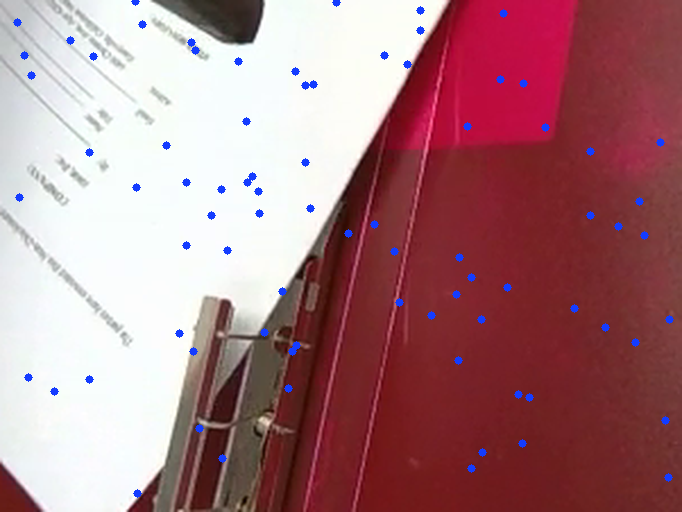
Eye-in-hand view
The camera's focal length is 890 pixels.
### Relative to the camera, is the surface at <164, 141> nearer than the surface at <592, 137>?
nope

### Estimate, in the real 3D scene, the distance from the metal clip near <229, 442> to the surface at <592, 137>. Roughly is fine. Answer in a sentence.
My estimate is 13 cm.

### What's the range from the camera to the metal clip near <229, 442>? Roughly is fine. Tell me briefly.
26 cm.

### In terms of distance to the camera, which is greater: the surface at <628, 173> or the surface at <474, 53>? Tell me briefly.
the surface at <474, 53>

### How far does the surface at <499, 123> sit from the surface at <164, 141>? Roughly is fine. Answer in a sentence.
The distance is about 13 cm.

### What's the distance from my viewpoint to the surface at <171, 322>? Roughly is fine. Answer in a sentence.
It's roughly 29 cm from the lens.

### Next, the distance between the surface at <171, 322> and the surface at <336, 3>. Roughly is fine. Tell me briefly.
~11 cm

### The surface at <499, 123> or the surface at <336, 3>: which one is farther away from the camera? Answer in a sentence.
The more distant is the surface at <336, 3>.

